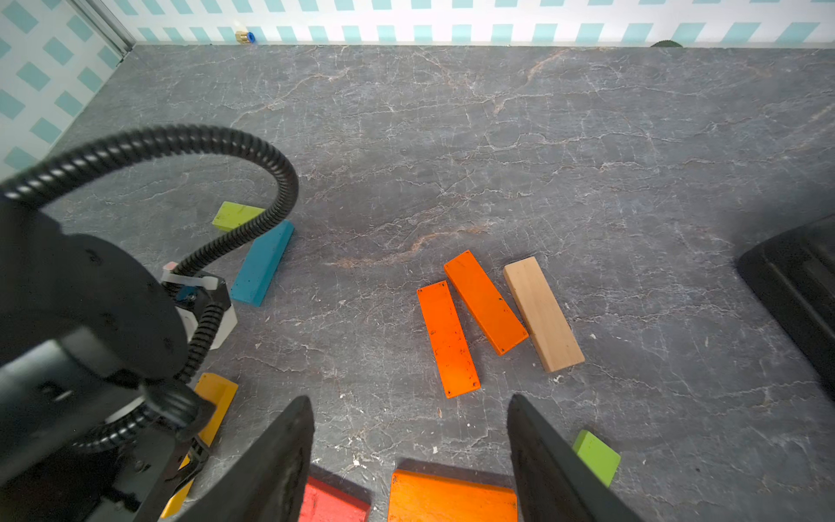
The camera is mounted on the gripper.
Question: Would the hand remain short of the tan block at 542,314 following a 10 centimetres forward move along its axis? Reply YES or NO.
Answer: YES

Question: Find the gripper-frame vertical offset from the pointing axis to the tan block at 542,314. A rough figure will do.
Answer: Down by 7 centimetres

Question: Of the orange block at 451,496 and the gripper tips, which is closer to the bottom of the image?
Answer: The orange block at 451,496

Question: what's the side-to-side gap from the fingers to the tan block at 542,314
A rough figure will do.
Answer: Right by 11 centimetres

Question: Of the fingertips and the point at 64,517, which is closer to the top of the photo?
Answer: The fingertips

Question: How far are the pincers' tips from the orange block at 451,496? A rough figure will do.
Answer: 16 centimetres

